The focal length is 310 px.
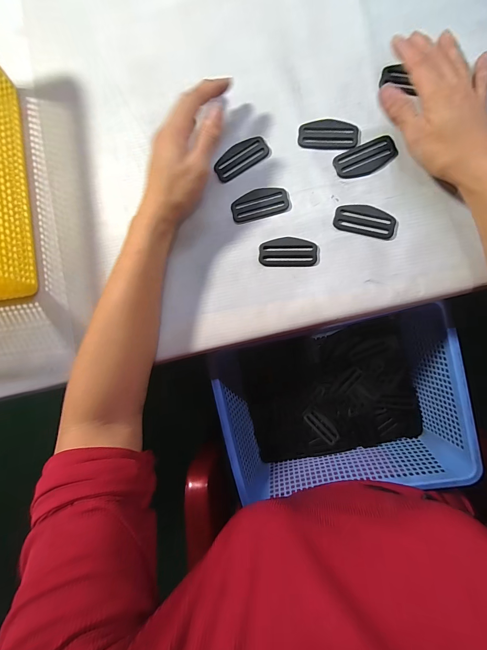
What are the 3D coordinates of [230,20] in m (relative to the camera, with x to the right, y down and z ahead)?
(-0.015, -0.333, 0.335)

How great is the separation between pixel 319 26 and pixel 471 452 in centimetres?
50.5

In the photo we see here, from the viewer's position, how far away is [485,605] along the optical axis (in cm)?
15.6

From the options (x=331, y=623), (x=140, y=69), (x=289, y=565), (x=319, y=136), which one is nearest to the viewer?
(x=331, y=623)

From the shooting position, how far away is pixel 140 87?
346 millimetres

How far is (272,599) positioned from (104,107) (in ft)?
1.564

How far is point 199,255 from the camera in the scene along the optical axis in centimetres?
33.0

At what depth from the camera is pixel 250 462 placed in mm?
446

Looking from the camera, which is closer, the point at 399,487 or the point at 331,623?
the point at 331,623

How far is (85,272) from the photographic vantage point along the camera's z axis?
0.348m

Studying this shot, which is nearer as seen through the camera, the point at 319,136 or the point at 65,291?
the point at 319,136

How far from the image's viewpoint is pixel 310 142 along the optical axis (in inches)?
12.43

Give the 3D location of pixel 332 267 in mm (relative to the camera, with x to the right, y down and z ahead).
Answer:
(91, -59, 311)

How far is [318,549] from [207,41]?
1.603 ft

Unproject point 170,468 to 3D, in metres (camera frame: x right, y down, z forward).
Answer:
(-0.167, 0.331, 0.706)

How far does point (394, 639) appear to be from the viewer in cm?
15.4

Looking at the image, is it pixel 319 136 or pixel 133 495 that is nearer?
pixel 133 495

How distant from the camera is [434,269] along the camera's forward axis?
0.301 m

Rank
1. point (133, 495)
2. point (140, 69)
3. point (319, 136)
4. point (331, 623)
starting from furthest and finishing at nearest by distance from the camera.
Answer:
point (140, 69), point (319, 136), point (133, 495), point (331, 623)

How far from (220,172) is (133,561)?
34.8cm

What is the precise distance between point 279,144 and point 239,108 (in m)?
0.061

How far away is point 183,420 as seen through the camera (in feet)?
2.408

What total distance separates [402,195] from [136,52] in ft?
1.099
